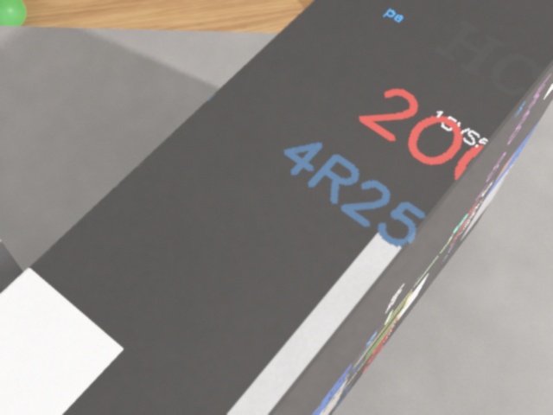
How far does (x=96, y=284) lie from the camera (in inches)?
6.03

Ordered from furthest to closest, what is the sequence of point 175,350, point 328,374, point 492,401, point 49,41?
1. point 49,41
2. point 492,401
3. point 328,374
4. point 175,350

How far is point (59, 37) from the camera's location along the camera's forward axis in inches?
15.62

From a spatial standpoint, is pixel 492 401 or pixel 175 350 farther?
pixel 492 401

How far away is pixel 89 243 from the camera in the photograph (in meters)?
0.158

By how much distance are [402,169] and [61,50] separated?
27.7 centimetres

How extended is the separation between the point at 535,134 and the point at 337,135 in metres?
0.236

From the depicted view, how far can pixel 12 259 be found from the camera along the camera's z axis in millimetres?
184

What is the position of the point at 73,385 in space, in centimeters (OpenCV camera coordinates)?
(-4.0, 3.5, 14.3)

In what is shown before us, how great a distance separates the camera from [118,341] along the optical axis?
0.484 ft

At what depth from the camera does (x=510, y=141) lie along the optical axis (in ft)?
0.717

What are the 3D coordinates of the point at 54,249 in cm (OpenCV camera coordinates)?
(-4.8, 0.9, 15.7)

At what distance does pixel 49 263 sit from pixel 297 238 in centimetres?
5.3

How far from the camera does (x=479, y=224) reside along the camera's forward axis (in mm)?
350

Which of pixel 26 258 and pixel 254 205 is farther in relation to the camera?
pixel 26 258

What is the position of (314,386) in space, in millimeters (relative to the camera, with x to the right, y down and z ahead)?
(9, 44, 177)

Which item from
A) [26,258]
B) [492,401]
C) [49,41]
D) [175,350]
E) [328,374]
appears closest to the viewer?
[175,350]

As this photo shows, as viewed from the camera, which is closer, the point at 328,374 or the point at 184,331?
the point at 184,331

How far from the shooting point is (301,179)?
0.167m

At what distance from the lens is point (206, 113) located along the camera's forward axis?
174mm

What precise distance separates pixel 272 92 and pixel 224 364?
0.224 ft

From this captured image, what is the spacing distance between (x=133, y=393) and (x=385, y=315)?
103mm

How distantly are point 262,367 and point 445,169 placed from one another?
6.3 cm
